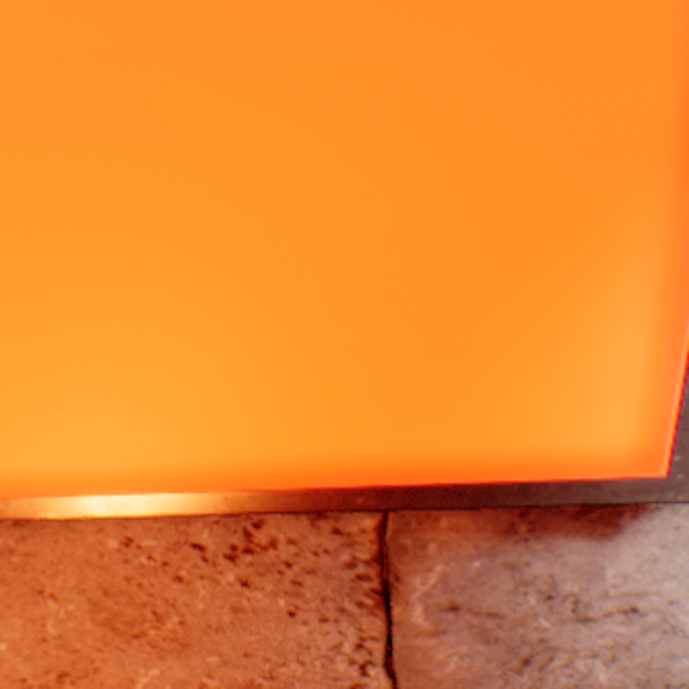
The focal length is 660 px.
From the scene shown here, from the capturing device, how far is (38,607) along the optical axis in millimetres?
2074

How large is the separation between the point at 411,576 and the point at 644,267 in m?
1.09

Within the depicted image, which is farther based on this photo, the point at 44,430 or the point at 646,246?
the point at 44,430

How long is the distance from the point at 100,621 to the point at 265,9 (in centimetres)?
192

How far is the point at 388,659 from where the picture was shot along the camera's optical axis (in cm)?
219

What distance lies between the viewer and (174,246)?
1.38m

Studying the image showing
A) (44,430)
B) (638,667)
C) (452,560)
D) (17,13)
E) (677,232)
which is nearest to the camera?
(17,13)

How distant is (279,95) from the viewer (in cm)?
126

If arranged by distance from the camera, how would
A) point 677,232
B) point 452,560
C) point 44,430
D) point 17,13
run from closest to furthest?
point 17,13 < point 677,232 < point 44,430 < point 452,560

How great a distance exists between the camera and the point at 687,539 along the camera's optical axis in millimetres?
1929

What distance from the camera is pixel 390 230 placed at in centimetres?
138

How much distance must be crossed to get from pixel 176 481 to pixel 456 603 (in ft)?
3.12

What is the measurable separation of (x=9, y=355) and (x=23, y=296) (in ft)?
0.56

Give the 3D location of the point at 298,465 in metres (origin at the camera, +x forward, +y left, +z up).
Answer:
(1.64, 0.13, -0.30)

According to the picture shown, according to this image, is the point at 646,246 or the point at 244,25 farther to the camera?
the point at 646,246

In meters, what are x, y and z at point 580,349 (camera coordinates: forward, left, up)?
(1.51, -0.49, -0.01)

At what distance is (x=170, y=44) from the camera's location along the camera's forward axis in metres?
1.21

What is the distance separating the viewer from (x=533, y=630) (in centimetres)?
209

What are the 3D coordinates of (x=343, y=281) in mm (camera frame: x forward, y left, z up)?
(1429, 12, 133)

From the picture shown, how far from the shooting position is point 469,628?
209 cm

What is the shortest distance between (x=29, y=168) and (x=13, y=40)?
24cm

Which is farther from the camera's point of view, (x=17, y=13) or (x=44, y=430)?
(x=44, y=430)

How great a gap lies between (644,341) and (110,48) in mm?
1234
